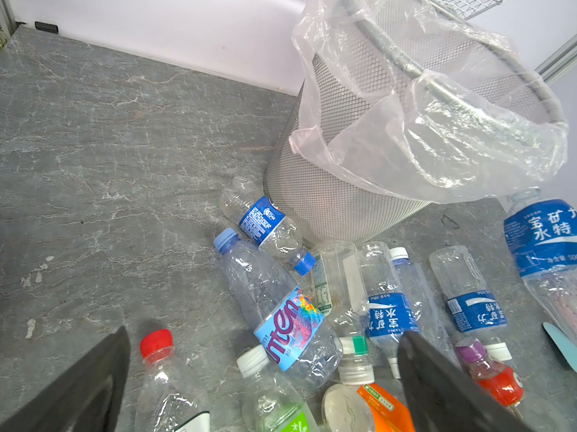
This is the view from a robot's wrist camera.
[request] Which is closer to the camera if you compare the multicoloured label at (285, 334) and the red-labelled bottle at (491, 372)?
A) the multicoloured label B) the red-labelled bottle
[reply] A
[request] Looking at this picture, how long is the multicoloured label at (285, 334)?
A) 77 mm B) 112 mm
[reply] A
